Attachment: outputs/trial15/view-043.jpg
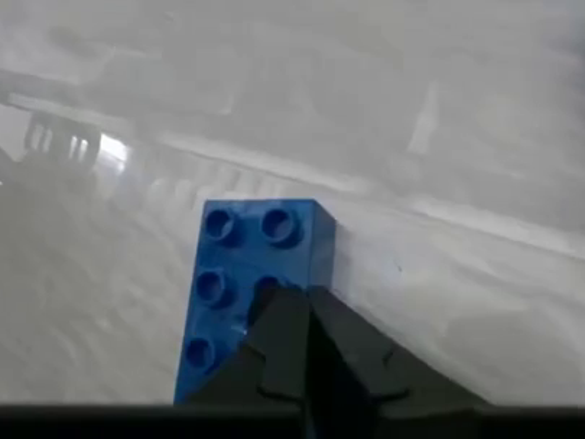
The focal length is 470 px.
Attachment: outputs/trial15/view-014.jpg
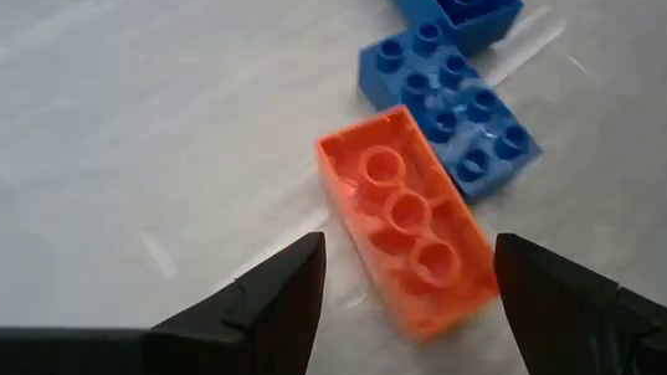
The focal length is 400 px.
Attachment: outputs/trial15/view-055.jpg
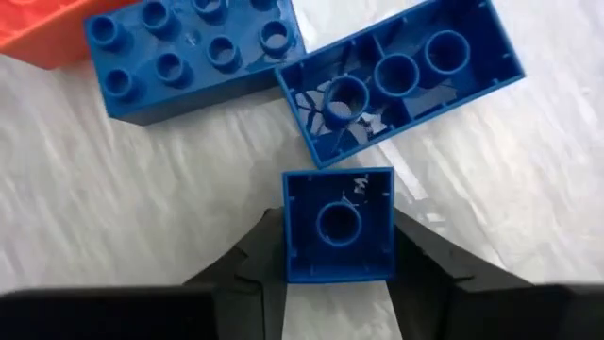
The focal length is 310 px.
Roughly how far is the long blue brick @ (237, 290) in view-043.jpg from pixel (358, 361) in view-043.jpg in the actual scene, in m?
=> ~0.046 m
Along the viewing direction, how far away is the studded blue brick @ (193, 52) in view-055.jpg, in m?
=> It's about 0.090 m away.
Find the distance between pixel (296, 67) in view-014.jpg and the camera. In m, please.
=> That's 0.165 m.
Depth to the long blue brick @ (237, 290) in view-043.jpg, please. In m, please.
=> The depth is 0.110 m.
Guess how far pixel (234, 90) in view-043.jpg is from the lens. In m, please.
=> It's roughly 0.156 m from the lens.
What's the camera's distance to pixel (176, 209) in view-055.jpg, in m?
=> 0.110 m.
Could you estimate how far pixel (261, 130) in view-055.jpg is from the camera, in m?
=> Close to 0.108 m.
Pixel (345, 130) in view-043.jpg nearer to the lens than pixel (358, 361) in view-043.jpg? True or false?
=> false
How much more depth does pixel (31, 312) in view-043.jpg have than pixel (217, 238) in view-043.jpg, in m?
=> Close to 0.050 m.
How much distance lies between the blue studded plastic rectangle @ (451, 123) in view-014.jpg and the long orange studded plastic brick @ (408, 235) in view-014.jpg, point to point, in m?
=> 0.043 m or so.
